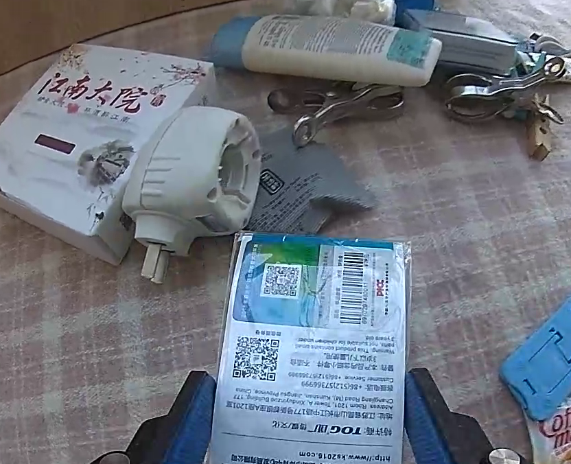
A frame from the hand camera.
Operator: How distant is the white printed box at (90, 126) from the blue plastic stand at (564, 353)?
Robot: About 274 mm
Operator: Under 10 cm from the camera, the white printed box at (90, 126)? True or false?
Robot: False
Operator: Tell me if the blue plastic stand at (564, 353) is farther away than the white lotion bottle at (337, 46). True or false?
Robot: False
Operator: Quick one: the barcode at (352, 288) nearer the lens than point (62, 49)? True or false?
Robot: True
